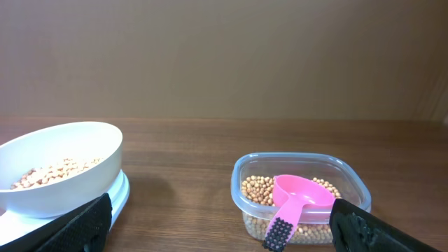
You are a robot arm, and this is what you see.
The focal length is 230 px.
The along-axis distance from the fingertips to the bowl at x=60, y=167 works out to 20.4 cm.
